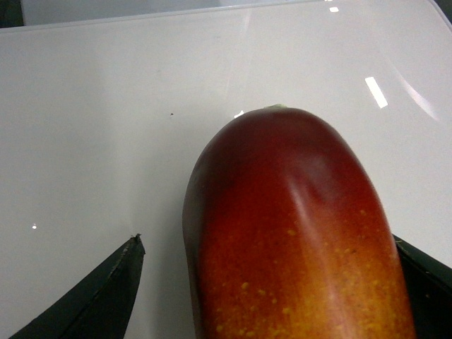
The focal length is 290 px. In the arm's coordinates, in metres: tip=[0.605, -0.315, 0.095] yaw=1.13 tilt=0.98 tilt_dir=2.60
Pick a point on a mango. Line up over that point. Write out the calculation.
Mango: pixel (296, 240)
Where the gripper would land: (257, 240)
Error right in the image ~ 0.001 m
Error up in the image ~ -0.009 m
Image right, in the arm's axes = (cos(yaw), sin(yaw)) = (cos(1.13), sin(1.13)) = (0.427, 0.904)
Image up, in the arm's axes = (-sin(yaw), cos(yaw)) = (-0.904, 0.427)
Move = error right * image right + error up * image up = 0.001 * (0.427, 0.904) + (-0.009) * (-0.904, 0.427) = (0.009, -0.003) m
Goal = tip + move = (0.605, -0.315) + (0.009, -0.003) = (0.614, -0.318) m
Length of the move = sqrt(0.009**2 + (-0.003)**2) = 0.009 m
Lined up before moving (within 0.02 m)? 0.009 < 0.02, so yes
